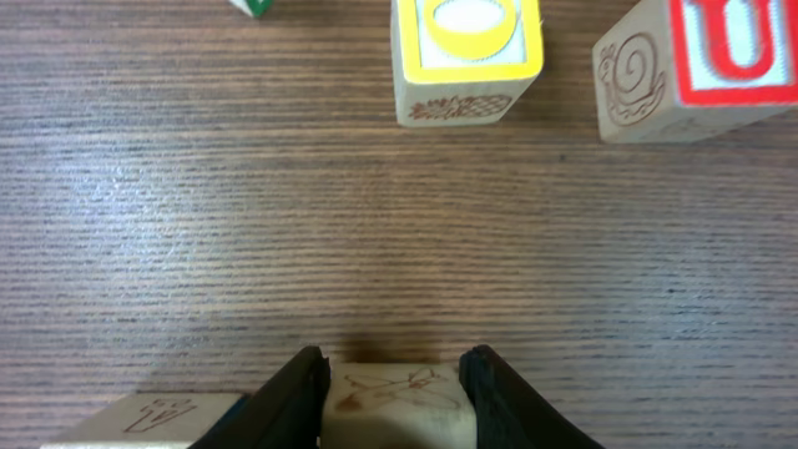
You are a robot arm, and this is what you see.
Current distance from fingertips to the pale wooden cube near 397,405? Answer in inches. Format: JSON
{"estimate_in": 0.6}
